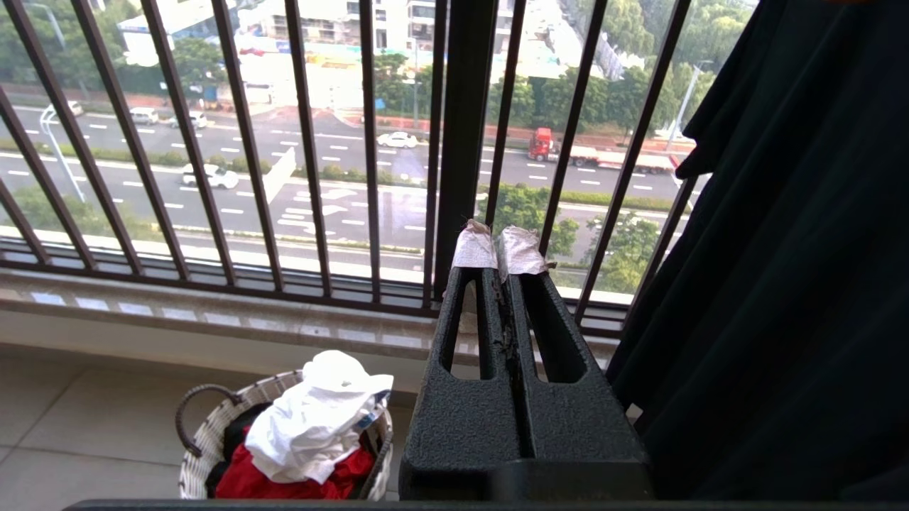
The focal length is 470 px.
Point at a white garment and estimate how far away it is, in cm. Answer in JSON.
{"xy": [307, 428], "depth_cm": 78.6}
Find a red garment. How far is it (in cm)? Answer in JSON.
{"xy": [244, 483], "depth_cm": 82.8}
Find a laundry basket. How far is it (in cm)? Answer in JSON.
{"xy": [203, 446], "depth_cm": 89.6}
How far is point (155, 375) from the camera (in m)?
1.39
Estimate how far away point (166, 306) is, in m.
1.24
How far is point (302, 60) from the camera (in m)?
0.84
